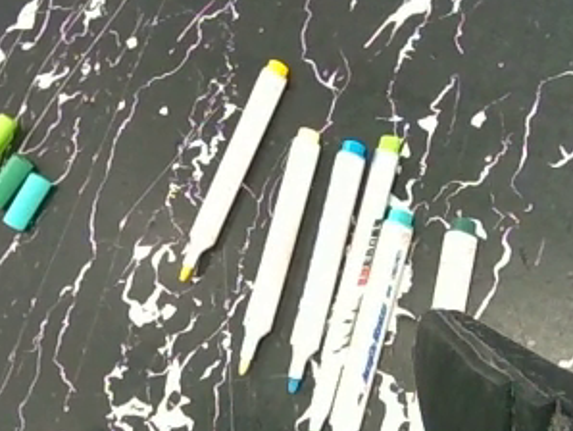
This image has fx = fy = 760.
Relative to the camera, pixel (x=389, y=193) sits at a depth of 326 mm.
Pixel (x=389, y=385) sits 309 mm from the camera.
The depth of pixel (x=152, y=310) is 355 mm.
